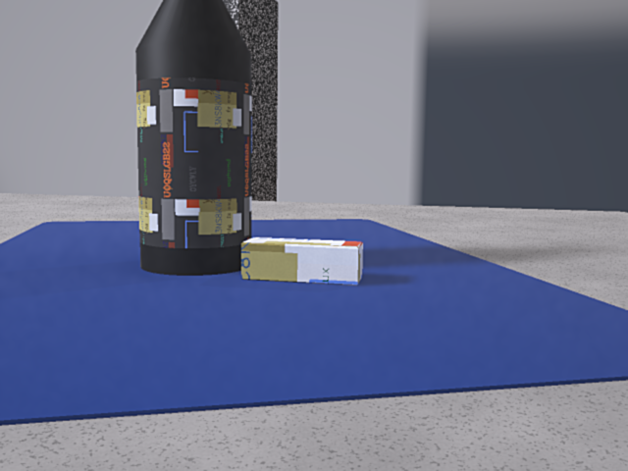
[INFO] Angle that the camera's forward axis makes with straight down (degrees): 83
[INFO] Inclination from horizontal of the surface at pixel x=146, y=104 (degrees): 90
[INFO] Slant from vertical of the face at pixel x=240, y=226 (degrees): 0
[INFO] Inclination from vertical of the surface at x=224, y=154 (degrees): 0
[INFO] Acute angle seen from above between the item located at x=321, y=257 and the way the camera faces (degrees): 79
